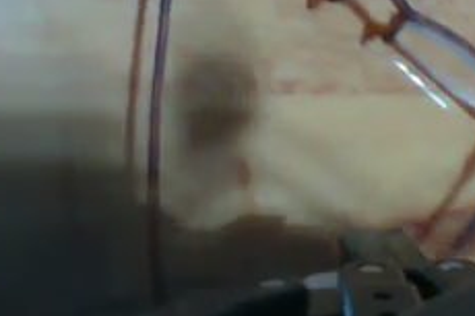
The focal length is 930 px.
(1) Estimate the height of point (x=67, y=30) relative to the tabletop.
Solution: Approx. 0 millimetres.
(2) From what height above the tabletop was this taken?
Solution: Approx. 247 millimetres.
